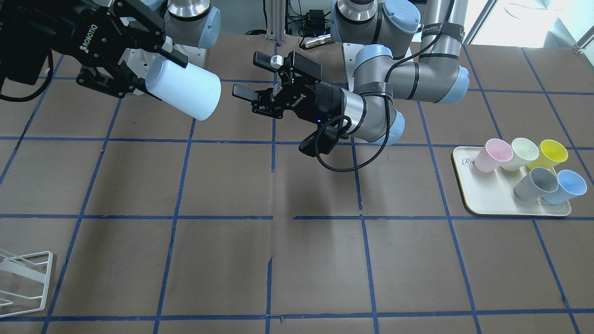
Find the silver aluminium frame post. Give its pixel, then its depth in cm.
(276, 16), 111.1 cm
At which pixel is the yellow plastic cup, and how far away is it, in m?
(551, 152), 0.932 m
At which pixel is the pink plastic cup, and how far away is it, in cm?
(495, 152), 93.3 cm
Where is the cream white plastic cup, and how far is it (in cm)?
(524, 151), 92.9 cm
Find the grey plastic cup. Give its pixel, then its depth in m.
(535, 185), 0.862 m
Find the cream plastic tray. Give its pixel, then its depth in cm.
(492, 192), 91.3 cm
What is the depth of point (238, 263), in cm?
79.1
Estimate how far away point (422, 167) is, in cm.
94.5
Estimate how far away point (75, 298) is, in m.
0.731
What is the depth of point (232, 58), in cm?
114.0
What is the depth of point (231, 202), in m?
0.868
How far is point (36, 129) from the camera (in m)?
0.949
